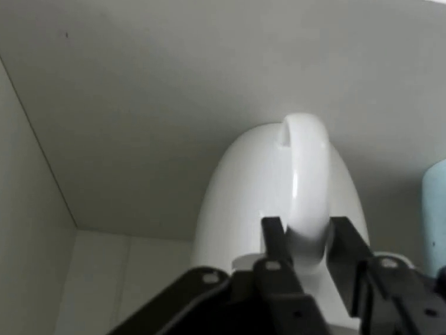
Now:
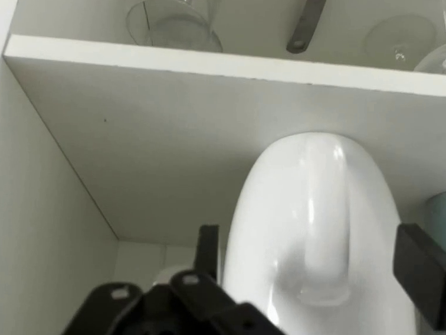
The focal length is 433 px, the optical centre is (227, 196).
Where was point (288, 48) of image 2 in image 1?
hidden
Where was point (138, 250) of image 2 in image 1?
[99, 239]
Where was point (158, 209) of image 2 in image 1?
[125, 180]
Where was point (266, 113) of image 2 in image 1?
[260, 29]
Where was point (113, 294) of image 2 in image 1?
on the gripper
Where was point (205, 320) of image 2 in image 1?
on the gripper
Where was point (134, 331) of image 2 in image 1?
on the gripper
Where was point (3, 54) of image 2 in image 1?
out of view
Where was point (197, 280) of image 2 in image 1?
on the gripper
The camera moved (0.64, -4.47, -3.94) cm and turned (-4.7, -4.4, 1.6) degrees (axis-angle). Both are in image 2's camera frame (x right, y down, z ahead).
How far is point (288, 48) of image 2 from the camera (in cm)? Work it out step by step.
Same point in image 1: hidden, so can't triangulate
Estimated depth ~ 52.0 cm
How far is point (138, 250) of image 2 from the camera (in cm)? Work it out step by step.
Same point in image 1: (99, 239)
Lens distortion: small
With the camera's turn undone = (99, 239) rotated by (4.7, 4.4, -1.6) degrees = (136, 206)
Shift in y = 206 - 250 = -44 px
Pixels from centre = 206 - 196 = 10 px
Depth = (focal length * move down - pixels from centre * move ahead) / shift = (433 * (-4.47) - 10 * (-3.94)) / (-44) = (-1935.51 - (-39.4)) / (-44) = -1896.11 / (-44) = 43.1 cm
